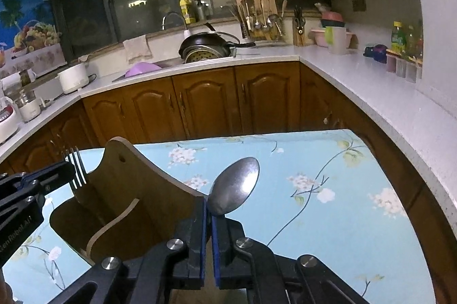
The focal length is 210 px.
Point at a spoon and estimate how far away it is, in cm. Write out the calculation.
Pixel: (234, 184)
Endpoints: (211, 213), (255, 158)
Apparent span = sqrt((255 - 211)^2 + (213 - 158)^2) = 70 px
Actual span ≈ 3.8 cm
Depth = focal length * actual span / apparent span = 210 * 3.8 / 70 = 11.4 cm
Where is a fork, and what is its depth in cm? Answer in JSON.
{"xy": [85, 191], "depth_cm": 17.6}
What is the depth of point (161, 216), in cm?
15.6
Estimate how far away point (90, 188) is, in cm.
18.0
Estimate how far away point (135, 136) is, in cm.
138.5
